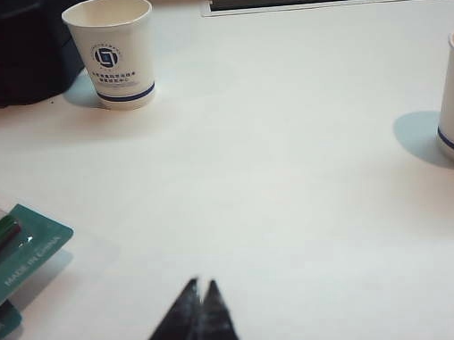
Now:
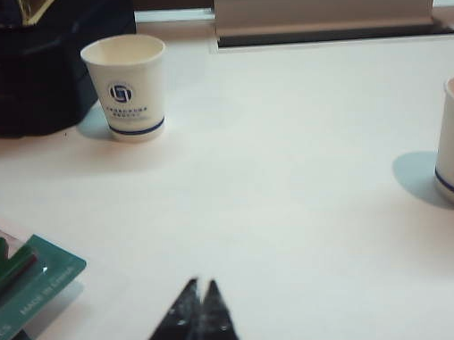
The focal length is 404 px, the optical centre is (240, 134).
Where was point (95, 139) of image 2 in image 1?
[82, 107]
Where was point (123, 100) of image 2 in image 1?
[109, 64]
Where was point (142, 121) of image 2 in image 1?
[131, 87]
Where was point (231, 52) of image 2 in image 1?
[224, 14]
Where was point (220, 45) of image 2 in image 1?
[212, 9]
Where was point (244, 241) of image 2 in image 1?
[239, 206]
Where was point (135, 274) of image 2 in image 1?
[126, 242]
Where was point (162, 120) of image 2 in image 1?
[152, 85]
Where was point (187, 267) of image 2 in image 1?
[180, 234]
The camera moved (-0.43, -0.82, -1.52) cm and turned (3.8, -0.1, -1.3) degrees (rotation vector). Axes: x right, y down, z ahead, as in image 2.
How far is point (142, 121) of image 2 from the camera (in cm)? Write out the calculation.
Match in image 1: (131, 87)
Lens distortion: small
With the camera's turn undone = (131, 87) rotated by (-3.8, 0.1, 1.3) degrees = (133, 112)
Parallax in x = 133 − 142 = -9 px, too small to triangulate
Depth by eye ≈ 38.2 cm
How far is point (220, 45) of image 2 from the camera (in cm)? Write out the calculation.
Match in image 1: (212, 9)
Lens distortion: small
With the camera's turn undone = (212, 9) rotated by (-3.8, 0.1, 1.3) degrees = (216, 37)
Parallax in y = 37 − 45 = -8 px, too small to triangulate
Depth by eye ≈ 60.7 cm
